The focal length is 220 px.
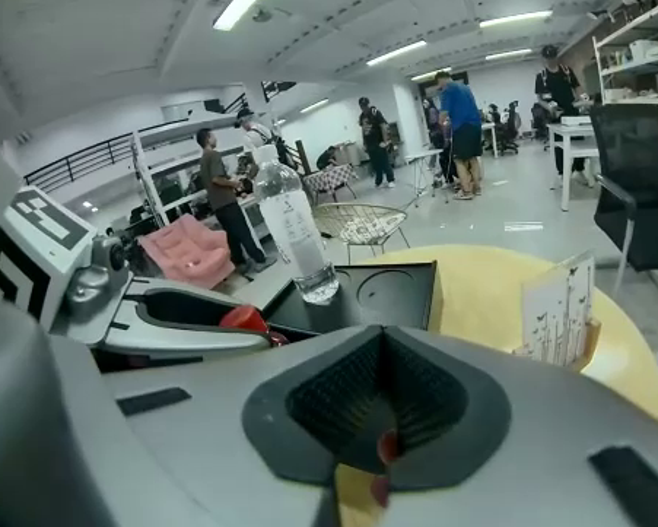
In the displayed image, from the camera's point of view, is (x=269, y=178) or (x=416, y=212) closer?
(x=269, y=178)

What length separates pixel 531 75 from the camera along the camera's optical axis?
2.617 meters

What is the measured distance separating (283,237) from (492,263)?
36.2 cm

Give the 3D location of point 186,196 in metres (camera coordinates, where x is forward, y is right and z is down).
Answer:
(2.562, -1.823, -0.754)

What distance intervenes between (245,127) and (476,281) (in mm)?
2595

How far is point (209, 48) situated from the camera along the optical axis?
218.7 centimetres

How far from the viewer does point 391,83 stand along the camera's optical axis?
401.4 cm

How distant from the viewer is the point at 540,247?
1.182 metres

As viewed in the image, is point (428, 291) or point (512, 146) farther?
point (512, 146)

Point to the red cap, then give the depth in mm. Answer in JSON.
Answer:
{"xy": [242, 320], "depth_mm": 155}

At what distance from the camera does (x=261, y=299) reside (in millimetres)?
2061

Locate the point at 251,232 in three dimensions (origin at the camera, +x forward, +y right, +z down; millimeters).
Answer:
(2529, -889, -328)

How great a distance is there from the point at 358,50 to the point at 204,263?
472.7cm

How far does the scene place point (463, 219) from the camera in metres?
1.973

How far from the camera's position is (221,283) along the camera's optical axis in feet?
8.669

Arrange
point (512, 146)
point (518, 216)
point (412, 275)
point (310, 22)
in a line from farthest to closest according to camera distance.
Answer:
point (512, 146) → point (310, 22) → point (518, 216) → point (412, 275)

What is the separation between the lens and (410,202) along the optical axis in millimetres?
2899

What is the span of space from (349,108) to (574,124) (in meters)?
4.967
